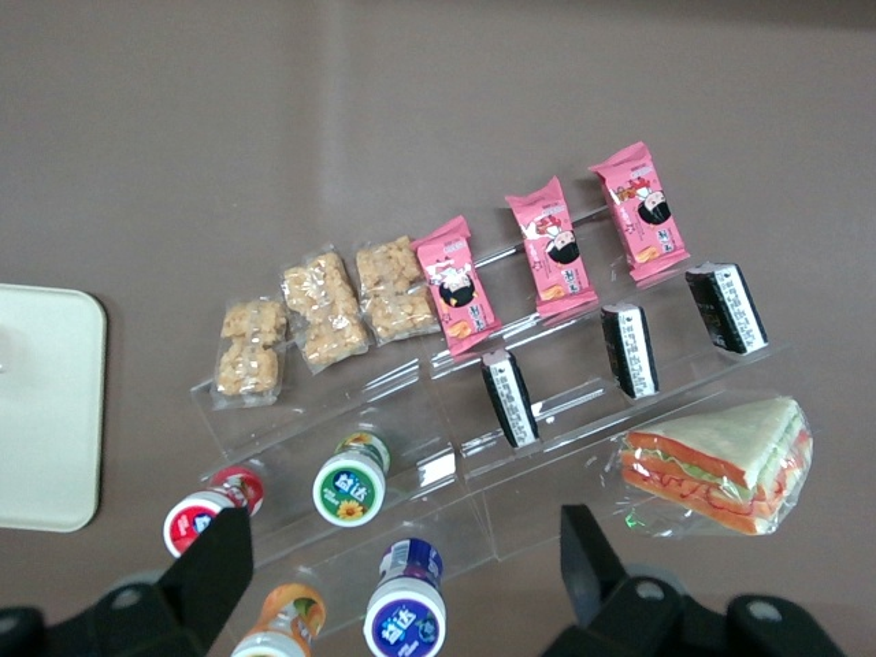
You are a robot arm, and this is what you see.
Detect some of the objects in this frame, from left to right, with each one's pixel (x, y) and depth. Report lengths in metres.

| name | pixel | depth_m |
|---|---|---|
| white plastic board | [52, 341] | 0.573 |
| wrapped beige cracker | [248, 366] | 0.520 |
| wrapped beige cracker | [330, 329] | 0.525 |
| wrapped beige cracker | [396, 300] | 0.523 |
| clear plastic tray | [455, 482] | 0.581 |
| pink snack packet | [467, 318] | 0.503 |
| pink snack packet | [557, 268] | 0.498 |
| pink snack packet | [633, 189] | 0.494 |
| wrapped sandwich | [743, 468] | 0.320 |

